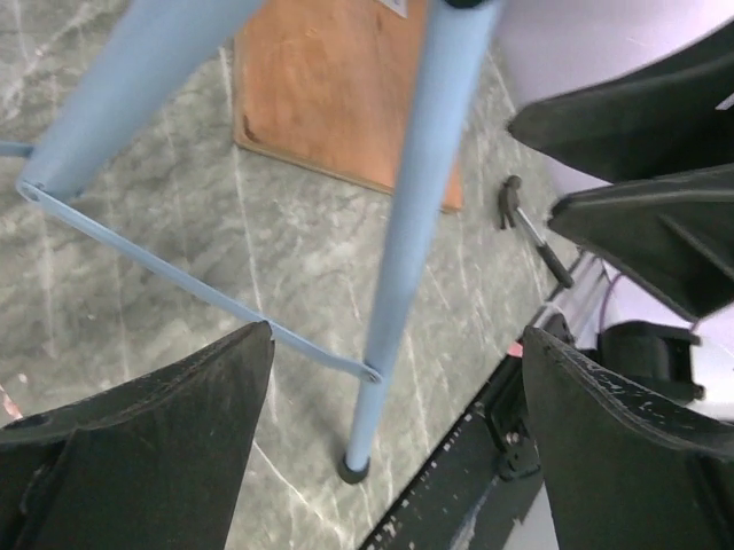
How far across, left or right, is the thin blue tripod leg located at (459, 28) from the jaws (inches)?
Something like 0.5 inches right.
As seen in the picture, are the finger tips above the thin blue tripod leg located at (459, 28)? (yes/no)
No.
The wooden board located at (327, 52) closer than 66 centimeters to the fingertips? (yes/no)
Yes
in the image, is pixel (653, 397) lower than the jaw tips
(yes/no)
Yes.
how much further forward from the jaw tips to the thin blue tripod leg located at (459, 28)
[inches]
Looks like 0.5 inches.
